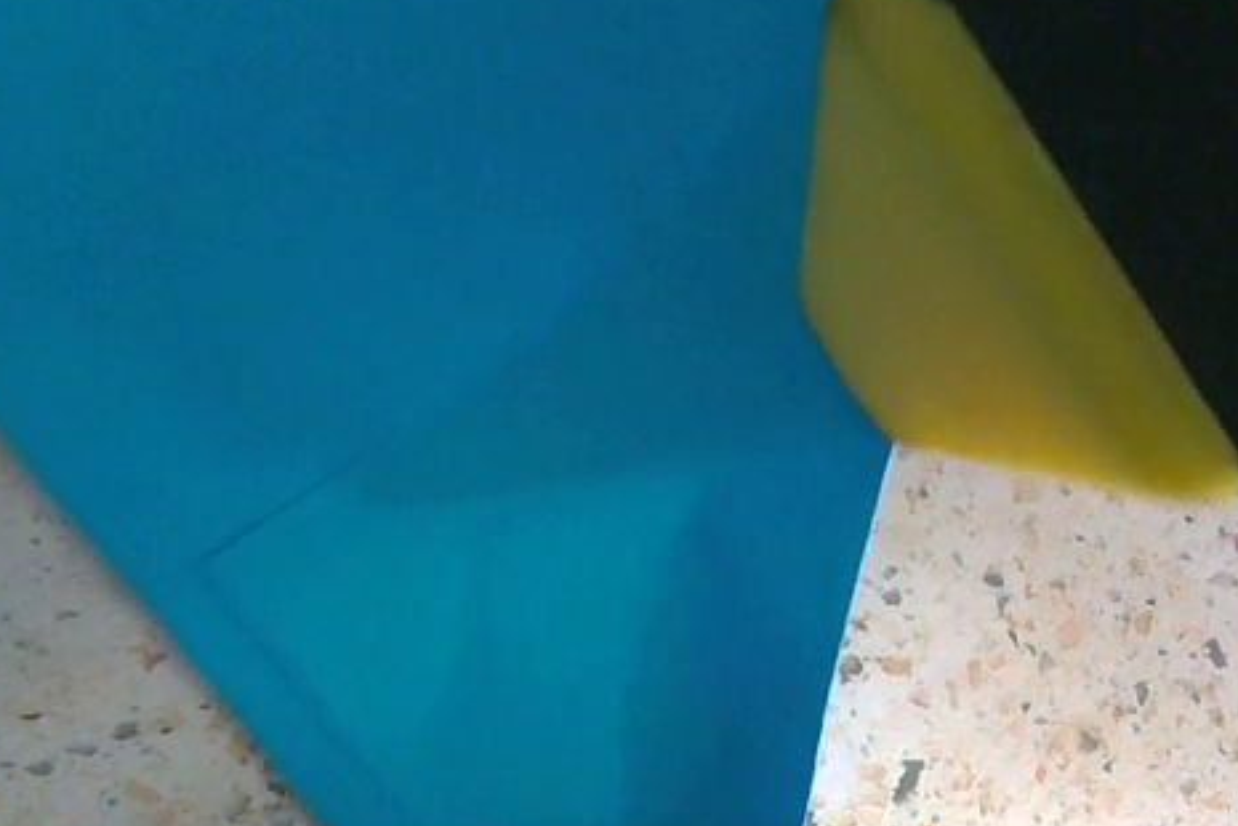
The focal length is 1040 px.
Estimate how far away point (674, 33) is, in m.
0.131
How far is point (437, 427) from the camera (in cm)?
11.2
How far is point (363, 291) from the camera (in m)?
0.112
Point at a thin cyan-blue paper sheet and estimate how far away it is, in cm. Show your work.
Pixel: (363, 249)
Opposite edges: (19, 450), (885, 450)
Size in the image = 885 − 19 = 866 px
Physical size ≈ 9.2 cm
Distance from the camera = focal length × physical size ÷ size in the image = 1040 × 9.2 ÷ 866 = 11.0 cm
